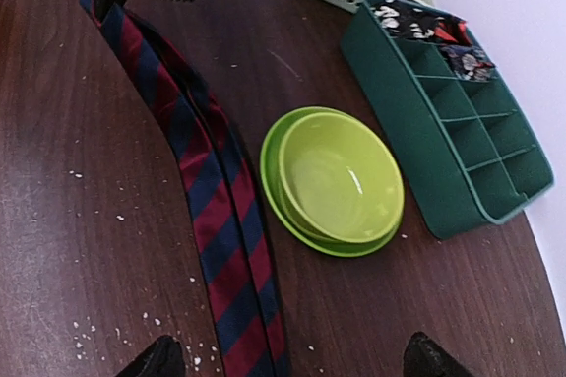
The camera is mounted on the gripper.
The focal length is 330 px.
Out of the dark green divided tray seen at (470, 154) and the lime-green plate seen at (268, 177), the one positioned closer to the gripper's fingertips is the lime-green plate.
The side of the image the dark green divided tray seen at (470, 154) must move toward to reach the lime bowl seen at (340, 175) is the left.
